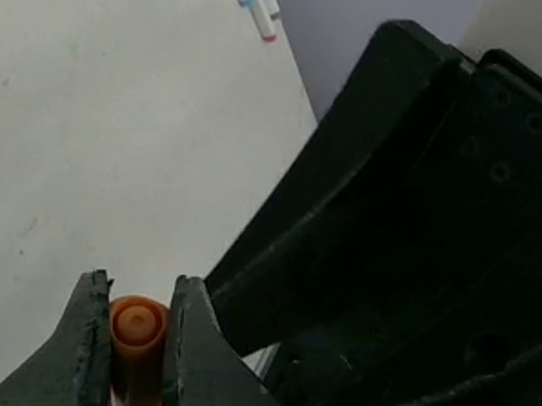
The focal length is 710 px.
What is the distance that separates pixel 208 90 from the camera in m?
0.543

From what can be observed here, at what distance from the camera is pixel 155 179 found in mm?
467

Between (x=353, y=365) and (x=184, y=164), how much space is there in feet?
1.139

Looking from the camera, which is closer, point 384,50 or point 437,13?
point 384,50

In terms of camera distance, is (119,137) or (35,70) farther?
(119,137)

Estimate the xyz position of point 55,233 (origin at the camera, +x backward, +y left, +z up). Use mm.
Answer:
(-379, 118, -17)

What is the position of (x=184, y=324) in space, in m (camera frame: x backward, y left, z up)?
(-0.111, 0.014, -0.019)

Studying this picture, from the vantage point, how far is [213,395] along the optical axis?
3.32 inches

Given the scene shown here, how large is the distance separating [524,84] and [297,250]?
2.60 inches

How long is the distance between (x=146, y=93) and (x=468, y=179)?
1.077 feet

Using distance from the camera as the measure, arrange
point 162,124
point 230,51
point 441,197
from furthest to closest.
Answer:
point 230,51 → point 162,124 → point 441,197

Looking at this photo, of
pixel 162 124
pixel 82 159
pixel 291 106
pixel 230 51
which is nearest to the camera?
pixel 82 159

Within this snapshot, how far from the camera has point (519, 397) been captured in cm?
16.0

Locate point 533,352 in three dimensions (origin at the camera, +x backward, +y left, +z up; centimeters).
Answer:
(-15.3, -5.4, -3.0)

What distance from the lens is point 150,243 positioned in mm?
455

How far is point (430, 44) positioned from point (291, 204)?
0.051 m

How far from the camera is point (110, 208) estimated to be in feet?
1.384

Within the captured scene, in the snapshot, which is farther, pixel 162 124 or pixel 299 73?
pixel 299 73

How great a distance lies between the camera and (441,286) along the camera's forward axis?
0.177 meters

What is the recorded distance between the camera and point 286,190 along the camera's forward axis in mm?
184

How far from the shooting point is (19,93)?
0.365 meters

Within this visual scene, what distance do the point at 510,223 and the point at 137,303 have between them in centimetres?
9.0

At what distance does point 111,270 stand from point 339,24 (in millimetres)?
409
